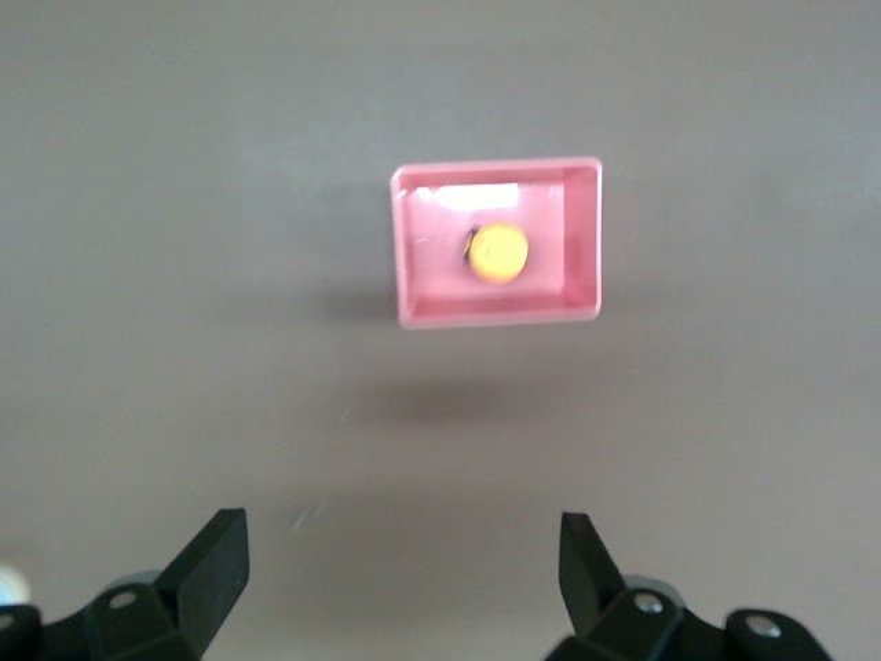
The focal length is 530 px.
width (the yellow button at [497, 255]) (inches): 1.6
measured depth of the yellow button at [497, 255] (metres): 0.358
